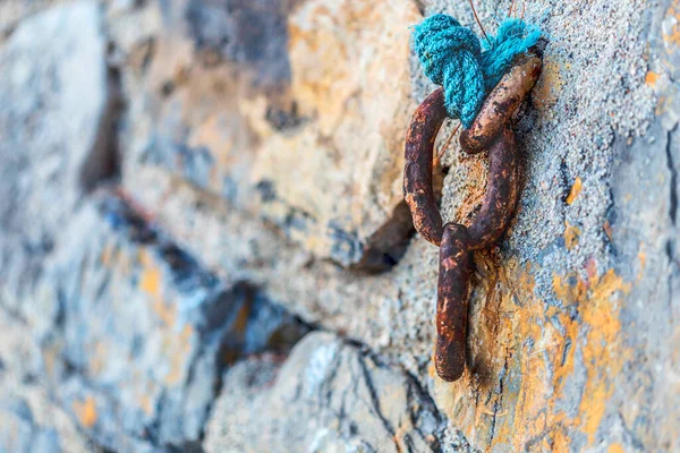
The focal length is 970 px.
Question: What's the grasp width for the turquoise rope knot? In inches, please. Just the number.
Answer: 2.7

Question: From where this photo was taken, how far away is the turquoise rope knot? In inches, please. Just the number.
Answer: 22.2

